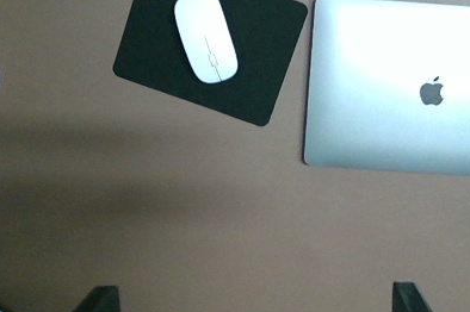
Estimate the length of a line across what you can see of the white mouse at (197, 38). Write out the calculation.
Actual span ≈ 5.5 cm
Edges: (182, 44), (227, 29)
Span in the image = sqrt((227 - 182)^2 + (44 - 29)^2) = 47 px
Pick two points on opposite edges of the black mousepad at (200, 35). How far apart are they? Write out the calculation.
Actual span ≈ 20.6 cm
Edges: (130, 11), (288, 67)
Span in the image = sqrt((288 - 130)^2 + (67 - 11)^2) = 168 px
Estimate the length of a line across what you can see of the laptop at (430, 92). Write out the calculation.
Actual span ≈ 20.7 cm
Edges: (424, 171), (437, 5)
Span in the image = sqrt((437 - 424)^2 + (171 - 5)^2) = 167 px
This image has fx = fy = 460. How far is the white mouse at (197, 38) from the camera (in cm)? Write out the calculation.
Distance = focal length * actual span / span in the image = 460 * 5.5 / 47 = 53.8 cm
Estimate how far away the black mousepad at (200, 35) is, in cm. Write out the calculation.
Distance = focal length * actual span / span in the image = 460 * 20.6 / 168 = 56.4 cm
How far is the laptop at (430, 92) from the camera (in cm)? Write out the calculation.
Distance = focal length * actual span / span in the image = 460 * 20.7 / 167 = 57.0 cm
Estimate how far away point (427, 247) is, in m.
0.606
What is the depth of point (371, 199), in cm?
59.9
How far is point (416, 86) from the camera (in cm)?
57.3
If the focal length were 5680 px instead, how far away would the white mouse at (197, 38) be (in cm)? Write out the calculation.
Distance = focal length * actual span / span in the image = 5680 * 5.5 / 47 = 664.7 cm
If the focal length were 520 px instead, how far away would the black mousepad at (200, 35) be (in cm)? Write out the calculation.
Distance = focal length * actual span / span in the image = 520 * 20.6 / 168 = 63.8 cm
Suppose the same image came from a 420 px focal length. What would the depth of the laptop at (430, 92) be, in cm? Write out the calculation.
Distance = focal length * actual span / span in the image = 420 * 20.7 / 167 = 52.1 cm
